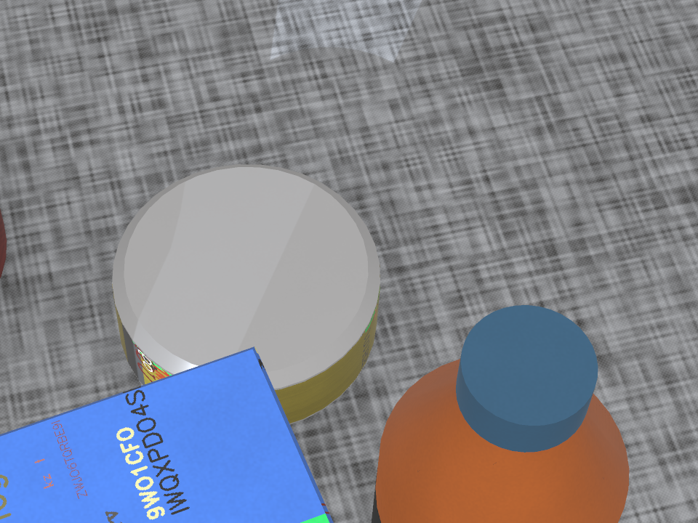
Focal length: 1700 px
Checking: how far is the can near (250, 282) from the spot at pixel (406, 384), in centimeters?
6.4 cm.
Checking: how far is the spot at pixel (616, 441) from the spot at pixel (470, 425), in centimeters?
5.1 cm.
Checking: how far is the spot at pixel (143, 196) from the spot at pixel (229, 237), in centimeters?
6.2 cm.
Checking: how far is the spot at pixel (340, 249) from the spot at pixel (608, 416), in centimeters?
14.8 cm.
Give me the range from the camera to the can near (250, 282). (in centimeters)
53.2 cm.
